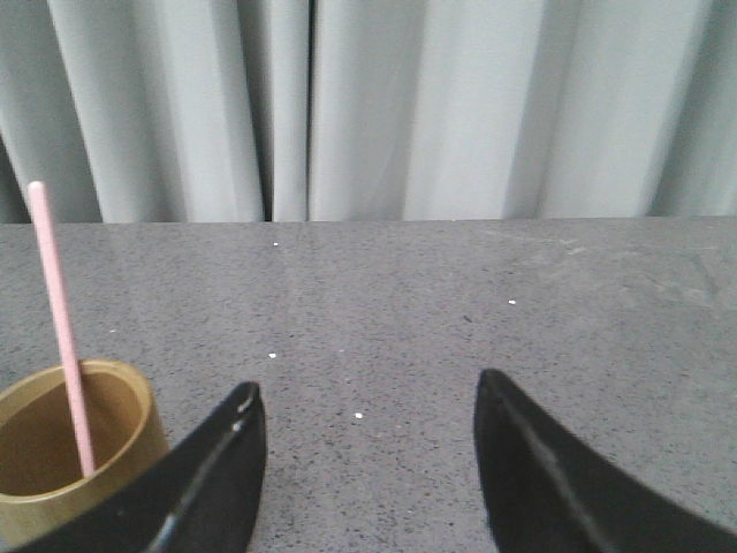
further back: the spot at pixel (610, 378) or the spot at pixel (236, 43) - The spot at pixel (236, 43)
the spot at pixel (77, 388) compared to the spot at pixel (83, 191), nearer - The spot at pixel (77, 388)
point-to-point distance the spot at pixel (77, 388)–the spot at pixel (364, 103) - 42.8 centimetres
